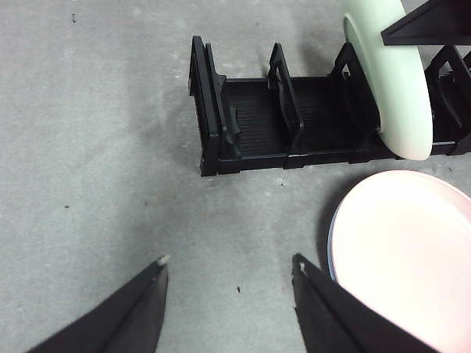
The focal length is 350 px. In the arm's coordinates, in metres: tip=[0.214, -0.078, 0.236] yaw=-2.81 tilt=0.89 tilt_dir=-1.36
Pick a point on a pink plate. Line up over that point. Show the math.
Pink plate: pixel (404, 243)
Spot straight below the gripper: (196, 338)
Error right in the picture ≈ 0.213 m
Error up in the picture ≈ 0.094 m
Picture right, in the arm's axes = (cos(yaw), sin(yaw)) = (cos(-2.81), sin(-2.81)) = (-0.946, -0.326)
Picture up, in the arm's axes = (-sin(yaw), cos(yaw)) = (0.326, -0.946)
Move = error right × picture right + error up × picture up = 0.213 × (-0.946, -0.326) + 0.094 × (0.326, -0.946) = (-0.171, -0.158) m
Target = tip + move = (0.214, -0.078) + (-0.171, -0.158) = (0.043, -0.236) m
Distance to move = √((-0.171)² + (-0.158)²) = 0.233 m
Lined up to begin with (within 0.02 m)? 0.233 ≥ 0.02, so no
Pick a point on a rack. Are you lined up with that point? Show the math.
Rack: pixel (256, 111)
Spot straight below the gripper: (196, 338)
Error right in the picture ≈ 0.058 m
Error up in the picture ≈ 0.242 m
Picture right, in the arm's axes = (cos(yaw), sin(yaw)) = (cos(-2.81), sin(-2.81)) = (-0.946, -0.326)
Picture up, in the arm's axes = (-sin(yaw), cos(yaw)) = (0.326, -0.946)
Move = error right × picture right + error up × picture up = 0.058 × (-0.946, -0.326) + 0.242 × (0.326, -0.946) = (0.024, -0.248) m
Target = tip + move = (0.214, -0.078) + (0.024, -0.248) = (0.238, -0.326) m
Distance to move = √(0.024² + (-0.248)²) = 0.249 m
Lined up (within 0.02 m)? 0.249 ≥ 0.02, so no
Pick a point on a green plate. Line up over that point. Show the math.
Green plate: pixel (397, 95)
Spot straight below the gripper: (196, 338)
Error right in the picture ≈ 0.142 m
Error up in the picture ≈ 0.163 m
Picture right, in the arm's axes = (cos(yaw), sin(yaw)) = (cos(-2.81), sin(-2.81)) = (-0.946, -0.326)
Picture up, in the arm's axes = (-sin(yaw), cos(yaw)) = (0.326, -0.946)
Move = error right × picture right + error up × picture up = 0.142 × (-0.946, -0.326) + 0.163 × (0.326, -0.946) = (-0.081, -0.200) m
Target = tip + move = (0.214, -0.078) + (-0.081, -0.200) = (0.133, -0.278) m
Distance to move = √((-0.081)² + (-0.200)²) = 0.216 m
Lined up to begin with (within 0.02 m)? 0.216 ≥ 0.02, so no
